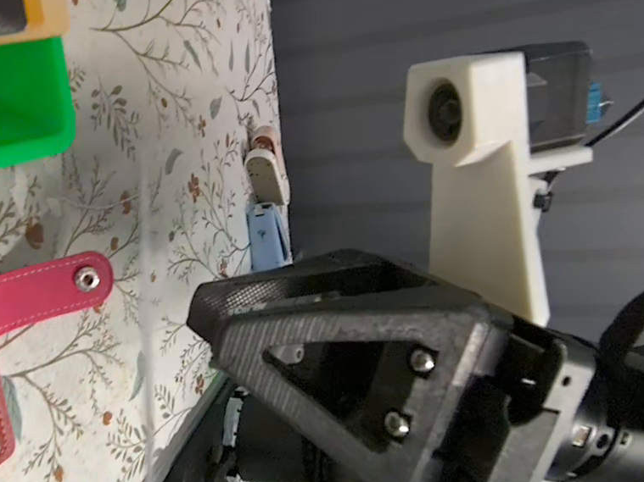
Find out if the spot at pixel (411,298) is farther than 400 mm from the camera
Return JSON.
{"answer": false}
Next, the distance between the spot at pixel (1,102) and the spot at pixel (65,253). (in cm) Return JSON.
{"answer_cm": 8.1}
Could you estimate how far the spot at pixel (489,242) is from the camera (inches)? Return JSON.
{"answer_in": 8.6}
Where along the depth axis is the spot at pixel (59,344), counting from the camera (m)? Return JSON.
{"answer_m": 0.233}
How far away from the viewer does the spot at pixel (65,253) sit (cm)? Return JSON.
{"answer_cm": 24.0}
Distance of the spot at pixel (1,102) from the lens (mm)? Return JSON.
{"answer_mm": 177}
